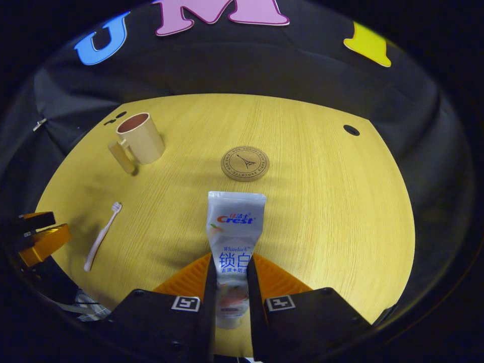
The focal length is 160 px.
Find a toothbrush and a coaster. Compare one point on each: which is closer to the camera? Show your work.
Toothbrush: at (116, 208), depth ~ 25.0 cm
Coaster: at (246, 162), depth ~ 30.7 cm
Comparison: 25.0 < 30.7
Answer: toothbrush
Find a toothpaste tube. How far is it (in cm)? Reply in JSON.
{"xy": [226, 223], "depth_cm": 13.0}
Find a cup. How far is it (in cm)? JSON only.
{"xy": [140, 139], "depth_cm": 26.1}
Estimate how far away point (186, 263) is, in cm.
20.2
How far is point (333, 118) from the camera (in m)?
0.393
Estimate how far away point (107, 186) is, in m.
0.291
